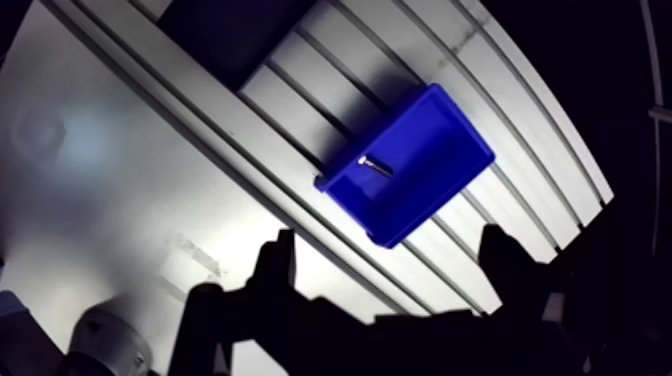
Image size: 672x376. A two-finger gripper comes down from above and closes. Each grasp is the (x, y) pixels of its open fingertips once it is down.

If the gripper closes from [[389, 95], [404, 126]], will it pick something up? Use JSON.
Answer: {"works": true}

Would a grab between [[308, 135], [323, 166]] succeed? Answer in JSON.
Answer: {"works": false, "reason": "finger_hits_object"}

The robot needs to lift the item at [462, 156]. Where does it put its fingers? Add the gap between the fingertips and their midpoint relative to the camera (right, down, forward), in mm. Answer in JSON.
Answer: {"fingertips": [[366, 110], [395, 142]], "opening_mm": 46, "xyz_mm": [61, -67, 386]}

